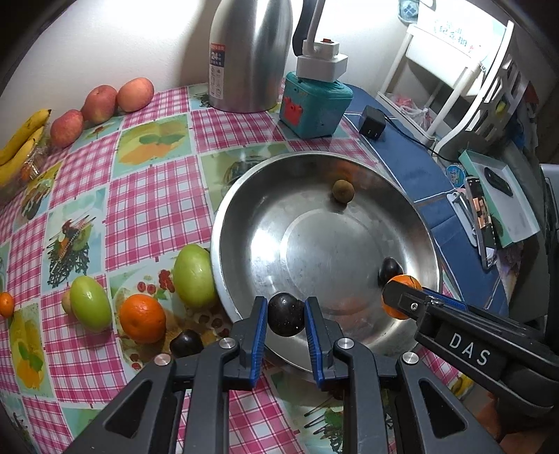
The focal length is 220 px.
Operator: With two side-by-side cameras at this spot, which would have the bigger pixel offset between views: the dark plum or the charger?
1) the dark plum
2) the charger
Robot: 1
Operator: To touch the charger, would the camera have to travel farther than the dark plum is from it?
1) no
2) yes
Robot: 2
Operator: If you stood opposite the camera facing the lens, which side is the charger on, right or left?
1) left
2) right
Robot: 1
